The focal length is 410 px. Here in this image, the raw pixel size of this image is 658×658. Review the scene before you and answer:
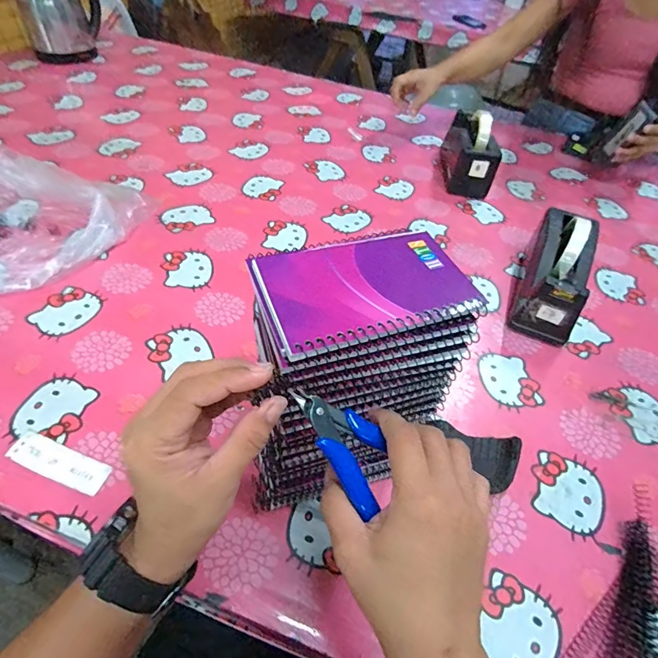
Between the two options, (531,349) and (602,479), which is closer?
(602,479)

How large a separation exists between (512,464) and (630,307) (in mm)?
388

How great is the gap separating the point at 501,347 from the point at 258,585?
0.414 metres

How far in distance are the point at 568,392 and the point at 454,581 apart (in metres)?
0.404

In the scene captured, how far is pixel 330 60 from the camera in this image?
2134mm

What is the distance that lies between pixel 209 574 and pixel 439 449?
0.836ft

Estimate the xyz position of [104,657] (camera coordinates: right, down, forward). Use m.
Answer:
(-0.125, 0.183, 0.230)

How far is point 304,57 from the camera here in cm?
213.0

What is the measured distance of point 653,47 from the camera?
0.910 metres

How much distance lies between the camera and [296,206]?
29.58 inches

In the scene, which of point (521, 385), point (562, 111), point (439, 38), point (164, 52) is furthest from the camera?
point (439, 38)

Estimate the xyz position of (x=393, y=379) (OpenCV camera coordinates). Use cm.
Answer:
(4.4, 3.4, 28.4)

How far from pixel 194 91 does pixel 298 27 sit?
1.309m

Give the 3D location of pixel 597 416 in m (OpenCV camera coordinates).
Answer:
(0.328, 0.107, 0.505)

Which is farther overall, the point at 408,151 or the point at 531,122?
the point at 531,122

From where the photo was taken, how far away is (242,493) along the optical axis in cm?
40.9

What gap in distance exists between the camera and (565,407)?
0.509m

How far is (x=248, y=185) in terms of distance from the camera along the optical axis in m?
0.779

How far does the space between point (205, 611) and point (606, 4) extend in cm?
131.0

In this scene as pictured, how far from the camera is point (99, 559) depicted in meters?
0.227

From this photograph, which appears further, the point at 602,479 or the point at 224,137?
the point at 224,137

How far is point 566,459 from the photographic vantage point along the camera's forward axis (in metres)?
0.466

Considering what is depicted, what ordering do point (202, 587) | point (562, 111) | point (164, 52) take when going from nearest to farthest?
point (202, 587), point (562, 111), point (164, 52)
